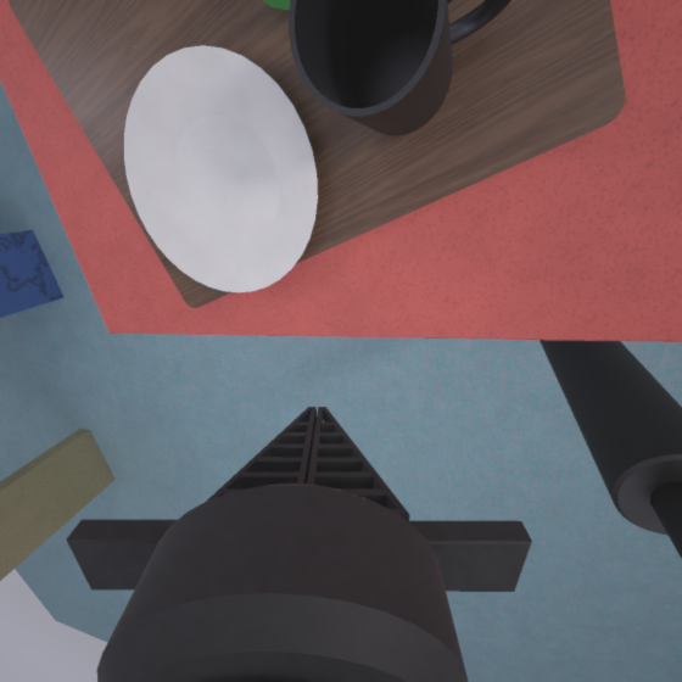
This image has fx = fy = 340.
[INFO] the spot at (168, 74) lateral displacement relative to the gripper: left 12.5 centimeters
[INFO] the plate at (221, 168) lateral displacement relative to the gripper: left 9.5 centimeters
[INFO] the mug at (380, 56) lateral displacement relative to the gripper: right 3.5 centimeters
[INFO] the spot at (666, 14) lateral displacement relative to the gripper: right 18.7 centimeters
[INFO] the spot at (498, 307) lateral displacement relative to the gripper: right 13.7 centimeters
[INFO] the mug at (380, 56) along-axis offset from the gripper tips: 17.6 centimeters
